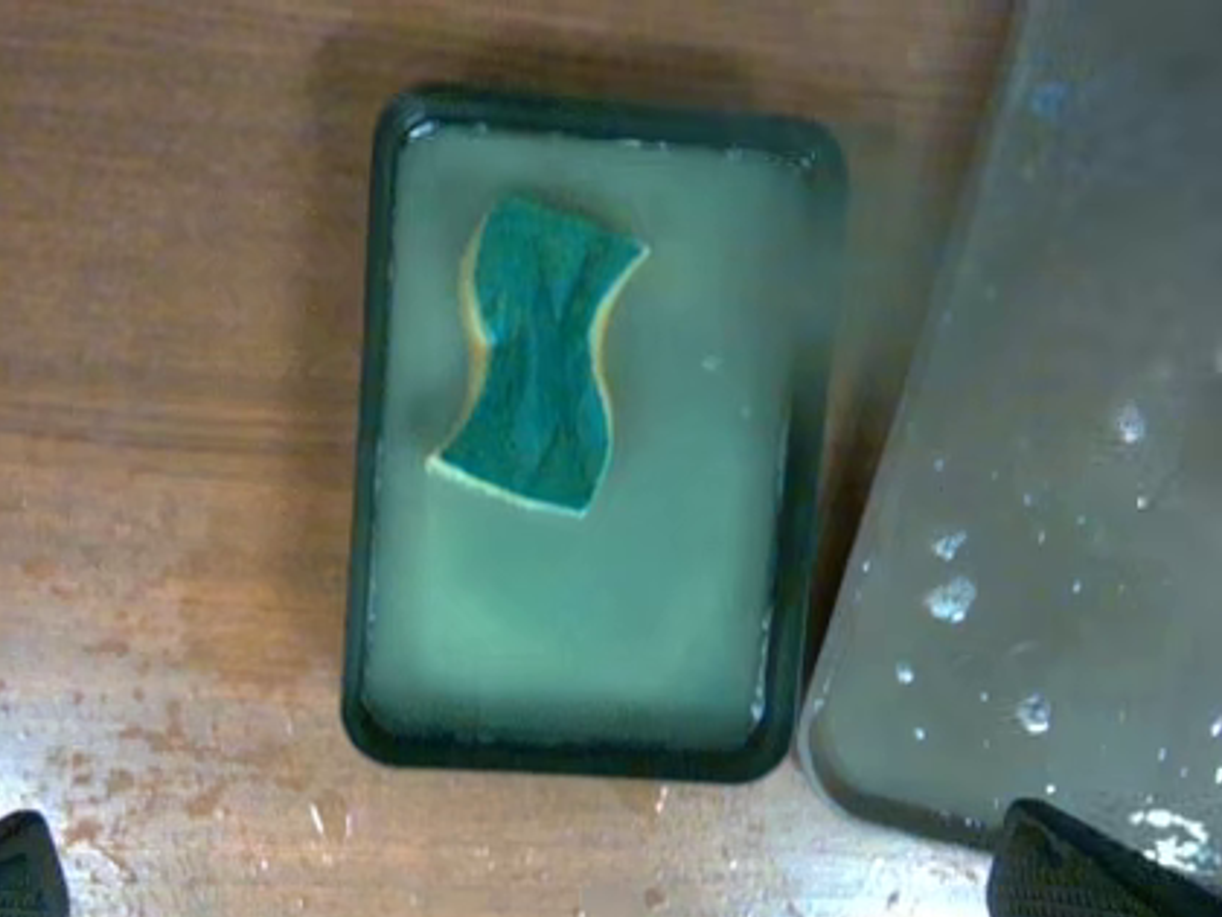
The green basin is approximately 7.9 in in width.
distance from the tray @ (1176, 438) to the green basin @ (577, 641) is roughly 11.4 in
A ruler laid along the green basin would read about 11.3 in.
